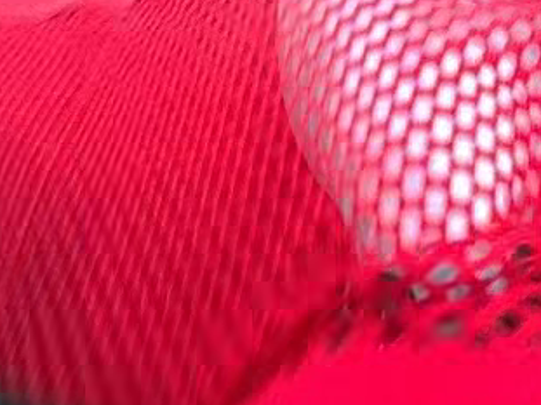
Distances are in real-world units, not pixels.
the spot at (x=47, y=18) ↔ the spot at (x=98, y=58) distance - 3.1 centimeters.
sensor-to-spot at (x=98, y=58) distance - 17.1 centimeters.
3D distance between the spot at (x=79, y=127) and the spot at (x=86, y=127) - 0.2 centimeters.
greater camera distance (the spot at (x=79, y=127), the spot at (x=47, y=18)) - The spot at (x=47, y=18).
